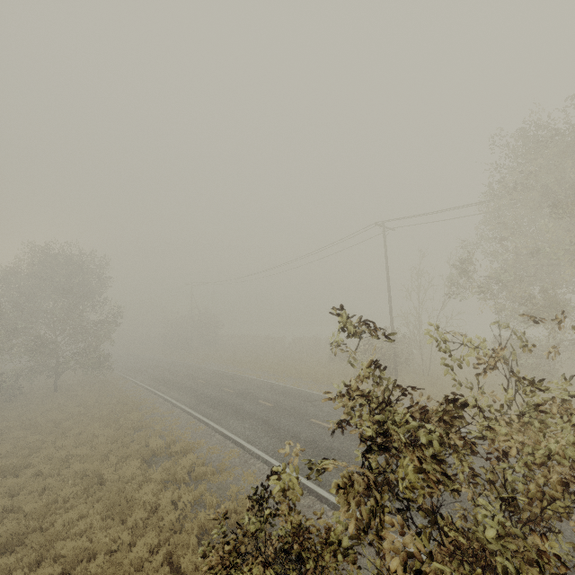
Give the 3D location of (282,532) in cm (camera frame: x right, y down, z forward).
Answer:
(-7, 344, 404)

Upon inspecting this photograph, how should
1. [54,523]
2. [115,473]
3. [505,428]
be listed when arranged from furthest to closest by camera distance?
1. [115,473]
2. [54,523]
3. [505,428]

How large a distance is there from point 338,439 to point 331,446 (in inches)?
26.4

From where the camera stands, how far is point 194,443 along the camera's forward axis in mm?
14219

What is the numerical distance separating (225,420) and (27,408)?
1861 centimetres

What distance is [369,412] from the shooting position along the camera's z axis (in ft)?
13.7

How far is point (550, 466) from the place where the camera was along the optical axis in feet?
11.0

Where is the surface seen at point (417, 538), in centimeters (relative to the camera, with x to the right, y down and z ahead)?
(128, 248, 284)

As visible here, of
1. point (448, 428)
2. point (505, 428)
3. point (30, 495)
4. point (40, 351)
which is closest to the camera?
point (505, 428)

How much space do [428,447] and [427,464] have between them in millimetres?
1311

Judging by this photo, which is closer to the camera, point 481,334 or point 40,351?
point 40,351

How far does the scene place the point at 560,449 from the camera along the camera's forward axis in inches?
141

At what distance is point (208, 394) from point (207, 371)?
9.18m

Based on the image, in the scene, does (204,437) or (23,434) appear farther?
(23,434)

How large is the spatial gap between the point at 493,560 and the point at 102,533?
10.6 metres

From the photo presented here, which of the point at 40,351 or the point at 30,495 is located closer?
the point at 30,495

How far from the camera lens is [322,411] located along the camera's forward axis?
16.3m
